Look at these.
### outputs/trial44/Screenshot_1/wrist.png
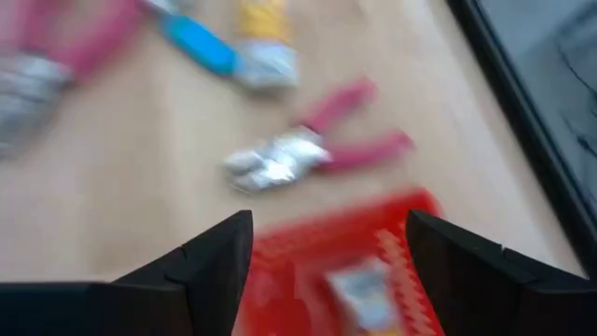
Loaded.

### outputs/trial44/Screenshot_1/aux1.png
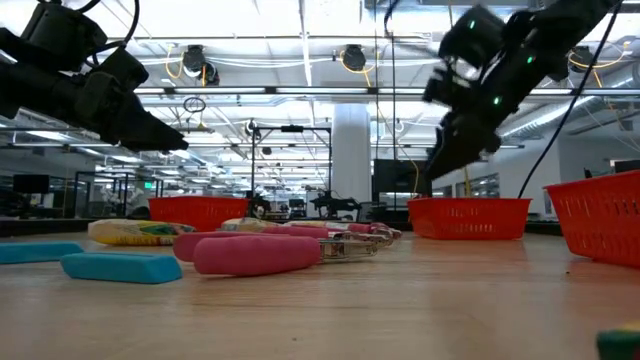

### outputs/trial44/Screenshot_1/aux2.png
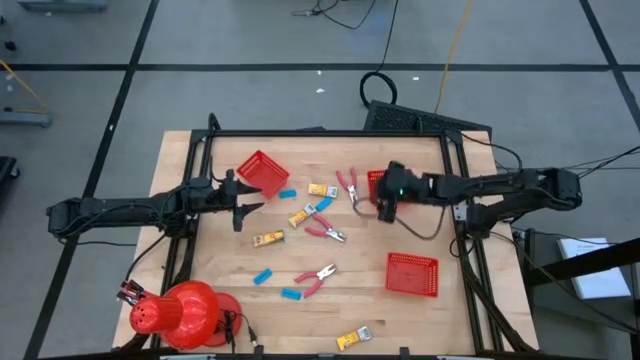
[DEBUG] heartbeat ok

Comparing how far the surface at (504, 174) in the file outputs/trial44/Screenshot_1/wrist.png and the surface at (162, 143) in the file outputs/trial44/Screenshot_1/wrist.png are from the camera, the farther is the surface at (504, 174) in the file outputs/trial44/Screenshot_1/wrist.png.
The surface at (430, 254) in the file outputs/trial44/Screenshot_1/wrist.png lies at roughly 8.9 centimeters from the camera.
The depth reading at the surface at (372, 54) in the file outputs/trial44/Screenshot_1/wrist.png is 27.8 centimeters.
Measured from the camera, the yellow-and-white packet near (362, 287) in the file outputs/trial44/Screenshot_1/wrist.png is 17.5 centimeters away.
